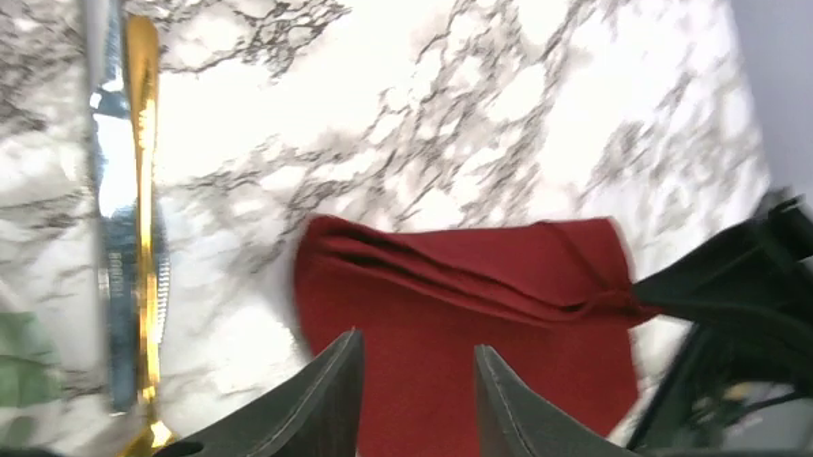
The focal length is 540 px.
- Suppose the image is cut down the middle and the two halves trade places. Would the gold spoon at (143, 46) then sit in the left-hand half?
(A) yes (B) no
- B
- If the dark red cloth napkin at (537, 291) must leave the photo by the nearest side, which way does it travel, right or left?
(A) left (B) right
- B
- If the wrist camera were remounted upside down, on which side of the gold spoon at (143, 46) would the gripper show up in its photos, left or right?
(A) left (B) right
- A
